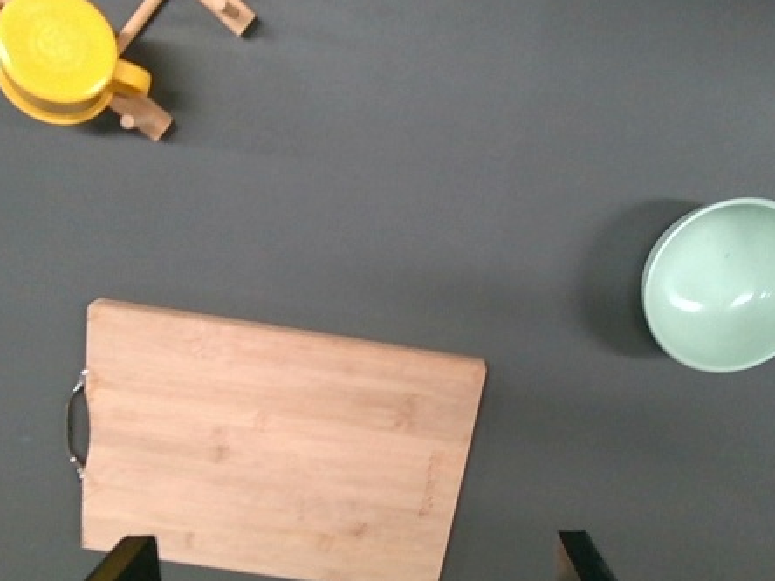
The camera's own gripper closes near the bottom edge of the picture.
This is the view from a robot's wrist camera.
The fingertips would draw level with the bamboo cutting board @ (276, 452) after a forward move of 0.419 metres.
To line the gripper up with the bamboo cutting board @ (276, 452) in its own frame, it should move 0.101 metres to the left and 0.089 metres down.
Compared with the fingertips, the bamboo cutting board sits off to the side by 0.101 metres to the left.
